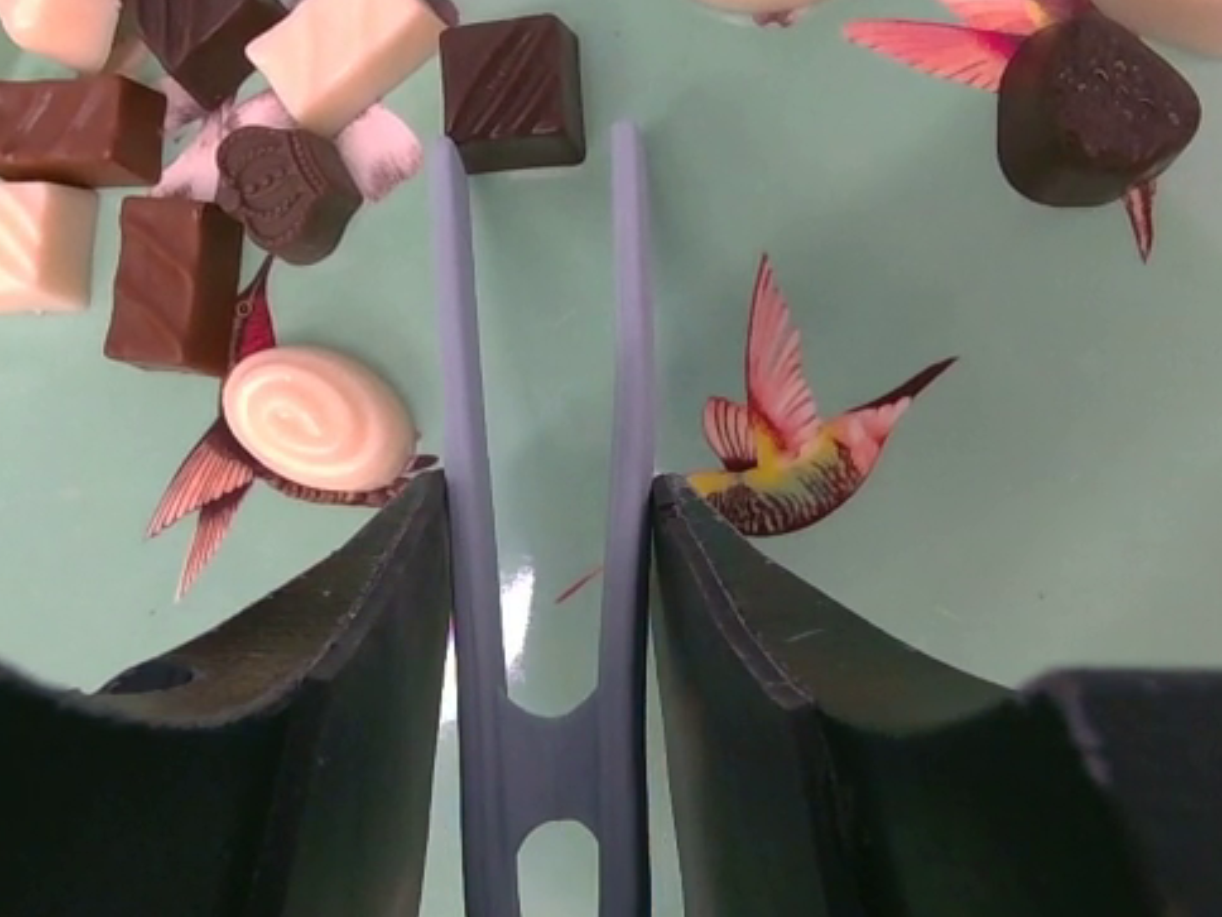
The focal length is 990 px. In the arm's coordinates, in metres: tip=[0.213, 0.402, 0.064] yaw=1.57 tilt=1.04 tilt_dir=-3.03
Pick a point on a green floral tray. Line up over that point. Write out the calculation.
Green floral tray: pixel (1109, 488)
Spot straight below the gripper: (591, 499)
Error right in the image ~ 0.093 m
Error up in the image ~ 0.002 m
Image right, in the arm's axes = (cos(yaw), sin(yaw)) = (cos(1.57), sin(1.57)) = (0.001, 1.000)
Image up, in the arm's axes = (-sin(yaw), cos(yaw)) = (-1.000, 0.001)
Move = error right * image right + error up * image up = 0.093 * (0.001, 1.000) + 0.002 * (-1.000, 0.001) = (-0.002, 0.093) m
Target = tip + move = (0.213, 0.402) + (-0.002, 0.093) = (0.211, 0.495) m
Distance to move = sqrt((-0.002)**2 + 0.093**2) = 0.093 m
Already lined up (within 0.02 m)? 0.093 >= 0.02, so no
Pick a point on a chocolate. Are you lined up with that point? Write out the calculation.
Chocolate: pixel (1097, 112)
Spot straight below the gripper: (591, 499)
Error right in the image ~ 0.089 m
Error up in the image ~ 0.064 m
Image right, in the arm's axes = (cos(yaw), sin(yaw)) = (cos(1.57), sin(1.57)) = (0.001, 1.000)
Image up, in the arm's axes = (-sin(yaw), cos(yaw)) = (-1.000, 0.001)
Move = error right * image right + error up * image up = 0.089 * (0.001, 1.000) + 0.064 * (-1.000, 0.001) = (-0.064, 0.089) m
Target = tip + move = (0.213, 0.402) + (-0.064, 0.089) = (0.149, 0.491) m
Distance to move = sqrt((-0.064)**2 + 0.089**2) = 0.110 m
Lined up (within 0.02 m)? 0.110 >= 0.02, so no
